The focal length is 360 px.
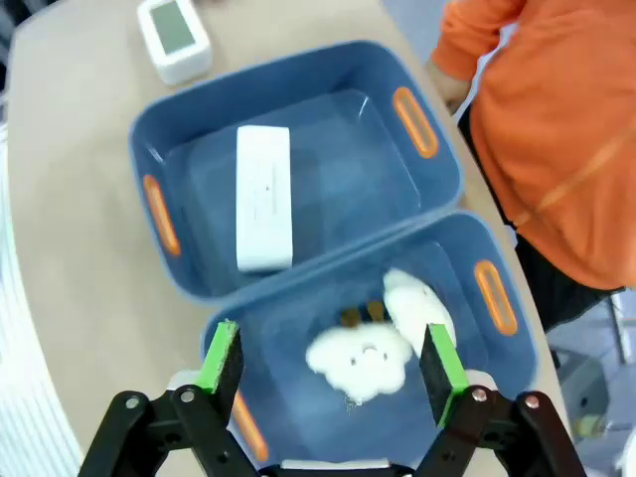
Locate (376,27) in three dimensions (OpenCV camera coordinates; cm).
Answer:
(8.3, -31.6, 45.0)

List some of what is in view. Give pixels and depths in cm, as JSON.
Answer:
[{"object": "white slab", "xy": [263, 198], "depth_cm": 30.2}]

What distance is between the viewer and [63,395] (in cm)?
32.5

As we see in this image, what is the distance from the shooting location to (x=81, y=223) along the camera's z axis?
36.2 centimetres

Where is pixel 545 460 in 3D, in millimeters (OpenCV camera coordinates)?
(57, 55, 67)

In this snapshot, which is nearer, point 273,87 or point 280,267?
point 280,267

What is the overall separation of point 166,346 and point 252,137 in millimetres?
233

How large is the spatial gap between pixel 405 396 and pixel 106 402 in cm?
33.6

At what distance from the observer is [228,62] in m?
0.414

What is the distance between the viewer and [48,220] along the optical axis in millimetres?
357

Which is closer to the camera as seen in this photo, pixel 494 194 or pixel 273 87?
pixel 273 87

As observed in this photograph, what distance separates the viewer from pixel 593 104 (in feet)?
0.865

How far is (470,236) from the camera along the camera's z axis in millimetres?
334

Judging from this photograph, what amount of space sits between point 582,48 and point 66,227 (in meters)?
0.603

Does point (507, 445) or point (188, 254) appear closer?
point (507, 445)

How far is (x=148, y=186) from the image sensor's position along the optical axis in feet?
0.985

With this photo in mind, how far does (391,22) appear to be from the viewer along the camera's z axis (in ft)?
1.497

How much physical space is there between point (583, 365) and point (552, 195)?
90.2 centimetres
